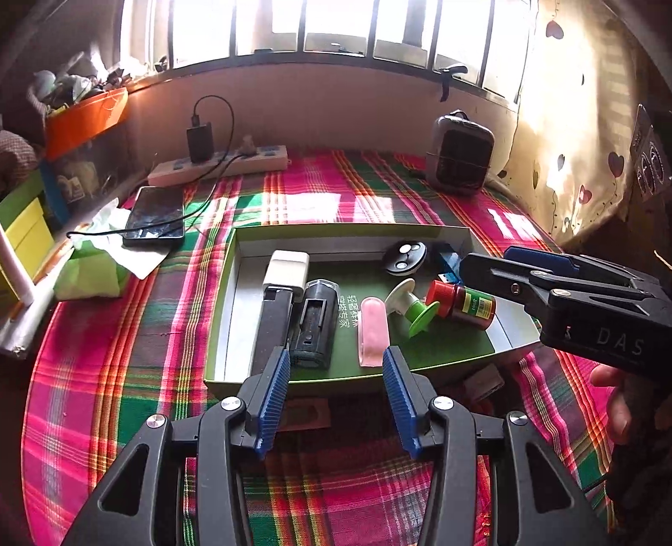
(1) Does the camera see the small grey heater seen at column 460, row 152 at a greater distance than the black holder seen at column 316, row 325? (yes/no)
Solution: Yes.
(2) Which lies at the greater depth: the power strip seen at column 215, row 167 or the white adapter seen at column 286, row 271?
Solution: The power strip.
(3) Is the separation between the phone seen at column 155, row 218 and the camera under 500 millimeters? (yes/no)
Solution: Yes.
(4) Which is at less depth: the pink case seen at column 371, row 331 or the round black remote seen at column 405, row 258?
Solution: The pink case.
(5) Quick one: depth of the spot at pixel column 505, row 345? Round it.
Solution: Approximately 19 centimeters.
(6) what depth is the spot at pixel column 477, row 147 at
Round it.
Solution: Approximately 36 centimeters.
